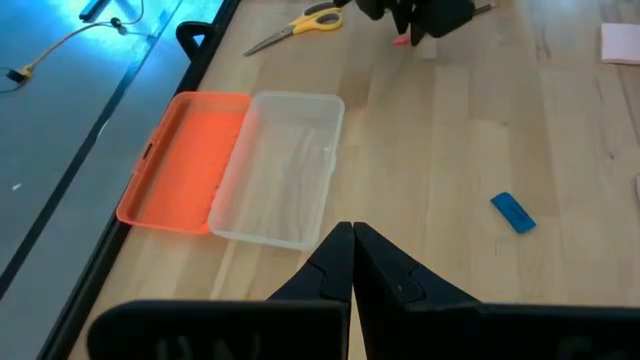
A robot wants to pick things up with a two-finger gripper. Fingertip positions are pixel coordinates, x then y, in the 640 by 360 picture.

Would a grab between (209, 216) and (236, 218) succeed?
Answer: No

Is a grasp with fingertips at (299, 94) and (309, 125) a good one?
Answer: No

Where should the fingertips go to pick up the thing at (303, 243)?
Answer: [[318, 170], [350, 174]]

